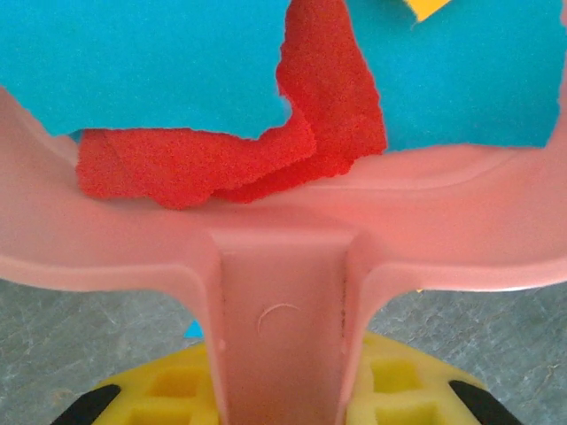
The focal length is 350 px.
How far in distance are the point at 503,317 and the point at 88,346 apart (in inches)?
18.72

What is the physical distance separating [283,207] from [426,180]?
0.104 feet

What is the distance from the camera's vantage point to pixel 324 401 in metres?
0.068

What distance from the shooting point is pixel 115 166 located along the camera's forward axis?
69 mm

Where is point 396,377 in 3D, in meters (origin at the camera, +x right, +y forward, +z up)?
(0.024, 0.071, -0.034)

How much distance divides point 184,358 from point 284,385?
0.073 ft

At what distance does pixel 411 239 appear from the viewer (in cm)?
6.4

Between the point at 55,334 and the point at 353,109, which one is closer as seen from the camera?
the point at 353,109

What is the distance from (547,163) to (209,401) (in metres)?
0.081

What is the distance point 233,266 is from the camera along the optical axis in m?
0.063

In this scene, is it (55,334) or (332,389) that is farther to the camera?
(55,334)

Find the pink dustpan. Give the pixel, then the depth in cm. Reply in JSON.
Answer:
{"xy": [283, 266], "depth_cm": 6.3}

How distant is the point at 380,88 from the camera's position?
7.0 centimetres

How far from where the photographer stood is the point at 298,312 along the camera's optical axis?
6.4cm

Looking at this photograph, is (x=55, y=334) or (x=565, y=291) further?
(x=565, y=291)

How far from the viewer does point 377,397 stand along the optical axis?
0.202 feet

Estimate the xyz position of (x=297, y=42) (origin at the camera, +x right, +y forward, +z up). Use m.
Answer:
(0.003, 0.065, 0.032)

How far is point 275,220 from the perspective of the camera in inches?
2.67
